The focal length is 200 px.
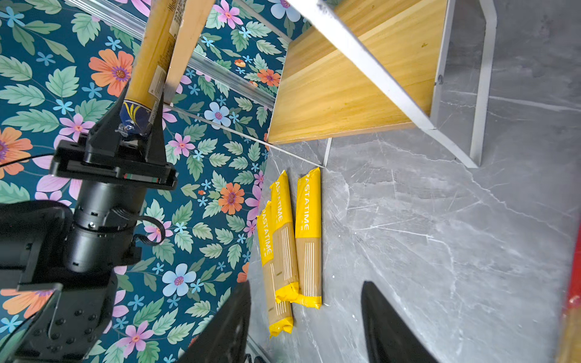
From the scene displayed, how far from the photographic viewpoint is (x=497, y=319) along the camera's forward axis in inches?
8.79

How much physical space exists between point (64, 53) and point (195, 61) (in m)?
0.29

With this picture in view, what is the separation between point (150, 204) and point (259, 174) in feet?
1.17

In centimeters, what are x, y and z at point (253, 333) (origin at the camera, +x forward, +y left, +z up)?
(55.9, 13.8, -40.9)

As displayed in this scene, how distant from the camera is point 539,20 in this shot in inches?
9.92

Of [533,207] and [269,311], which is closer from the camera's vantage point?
[533,207]

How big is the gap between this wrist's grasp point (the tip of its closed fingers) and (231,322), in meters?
0.03

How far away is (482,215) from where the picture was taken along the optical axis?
253 millimetres

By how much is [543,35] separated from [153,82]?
45.0 cm

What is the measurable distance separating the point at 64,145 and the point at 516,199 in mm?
467

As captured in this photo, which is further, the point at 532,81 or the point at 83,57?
the point at 83,57

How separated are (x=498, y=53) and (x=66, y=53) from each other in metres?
0.88

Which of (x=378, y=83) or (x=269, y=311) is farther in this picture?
(x=269, y=311)

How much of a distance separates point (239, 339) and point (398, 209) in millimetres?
310

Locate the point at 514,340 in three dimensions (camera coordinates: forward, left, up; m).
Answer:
(0.211, -0.218, -0.162)

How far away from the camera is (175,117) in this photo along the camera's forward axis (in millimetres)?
633

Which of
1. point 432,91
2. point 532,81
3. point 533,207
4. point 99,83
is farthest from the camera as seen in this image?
point 99,83

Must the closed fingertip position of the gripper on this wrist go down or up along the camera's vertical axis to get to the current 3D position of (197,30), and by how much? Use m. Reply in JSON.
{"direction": "up", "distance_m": 0.143}

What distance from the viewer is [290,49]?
0.41 m

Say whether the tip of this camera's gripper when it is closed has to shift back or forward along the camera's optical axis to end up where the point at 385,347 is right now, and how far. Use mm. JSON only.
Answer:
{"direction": "back", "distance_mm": 30}

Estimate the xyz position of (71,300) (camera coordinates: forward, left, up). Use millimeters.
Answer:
(203, 232, -117)

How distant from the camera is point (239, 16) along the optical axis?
0.50 metres

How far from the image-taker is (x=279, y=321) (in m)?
0.46

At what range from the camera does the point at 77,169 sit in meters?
0.19

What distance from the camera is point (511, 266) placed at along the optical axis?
22.4 cm

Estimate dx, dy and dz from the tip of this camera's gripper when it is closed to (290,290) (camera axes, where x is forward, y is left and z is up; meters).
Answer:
(0.339, 0.028, -0.180)

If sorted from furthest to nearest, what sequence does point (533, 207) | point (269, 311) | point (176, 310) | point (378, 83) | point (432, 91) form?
1. point (176, 310)
2. point (269, 311)
3. point (533, 207)
4. point (432, 91)
5. point (378, 83)
